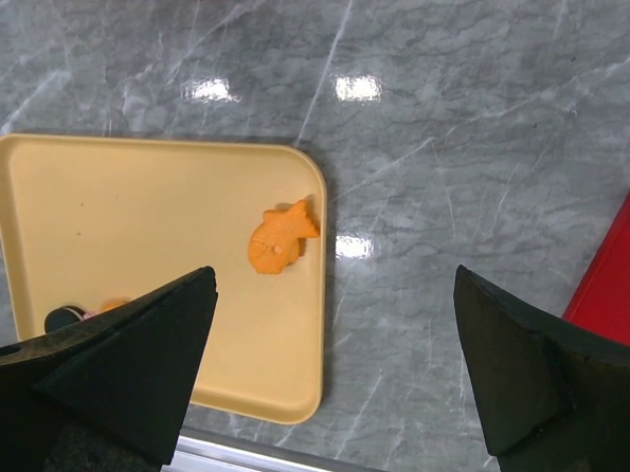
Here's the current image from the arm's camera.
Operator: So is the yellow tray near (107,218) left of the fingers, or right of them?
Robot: left
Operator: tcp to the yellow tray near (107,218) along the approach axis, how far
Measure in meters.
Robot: about 0.147 m
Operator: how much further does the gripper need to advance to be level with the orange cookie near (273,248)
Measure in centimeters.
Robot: about 9.7 cm
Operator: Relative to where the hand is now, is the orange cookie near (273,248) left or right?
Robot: left
